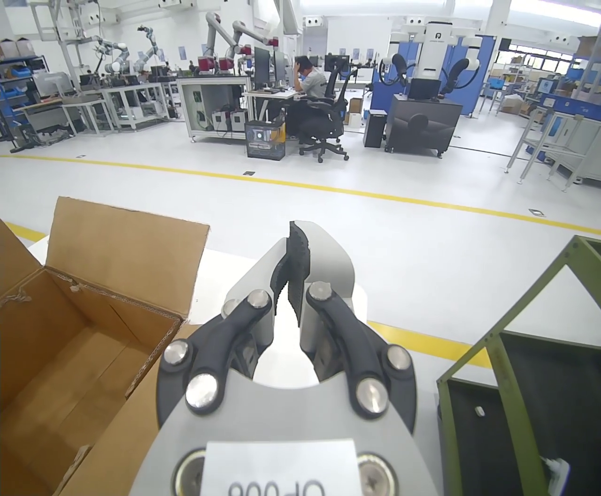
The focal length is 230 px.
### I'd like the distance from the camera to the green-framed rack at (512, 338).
55 cm

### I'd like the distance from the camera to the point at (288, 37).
434 cm

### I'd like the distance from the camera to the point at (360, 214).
186 cm

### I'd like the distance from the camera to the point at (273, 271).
11 cm

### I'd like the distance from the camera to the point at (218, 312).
47 cm

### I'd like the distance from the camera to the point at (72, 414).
32 cm

